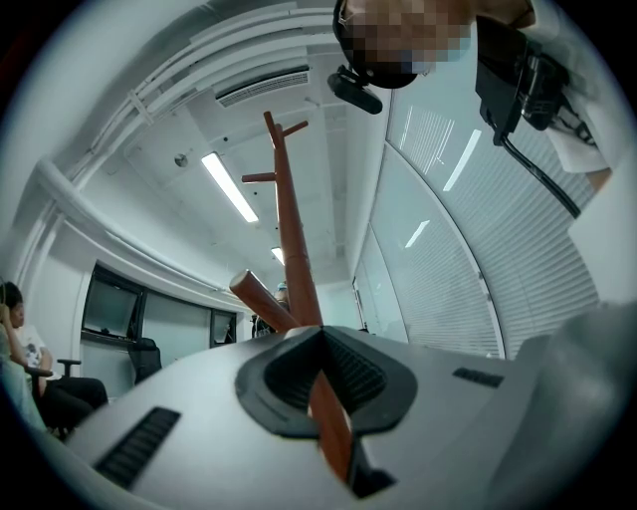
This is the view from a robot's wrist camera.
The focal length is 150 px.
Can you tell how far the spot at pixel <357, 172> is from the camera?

191.9 centimeters

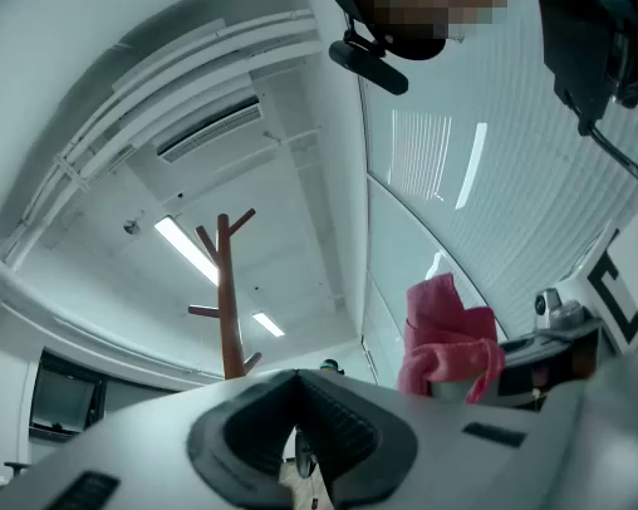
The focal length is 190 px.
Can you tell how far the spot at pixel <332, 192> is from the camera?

226.3 centimeters

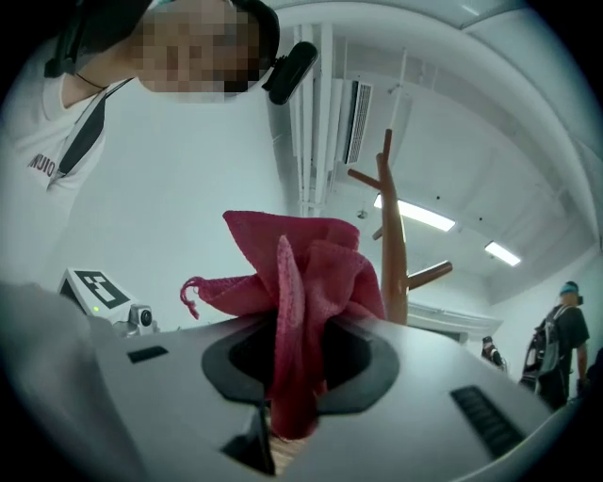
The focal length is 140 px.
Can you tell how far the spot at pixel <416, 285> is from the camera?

13.6 centimeters

